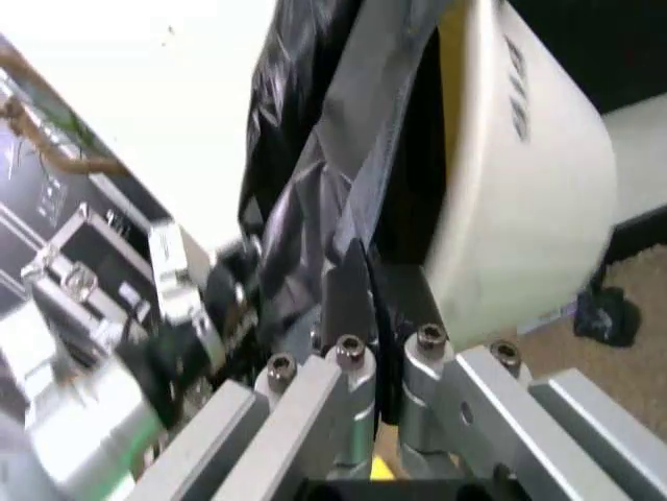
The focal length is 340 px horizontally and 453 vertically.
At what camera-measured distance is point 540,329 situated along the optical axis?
0.585m
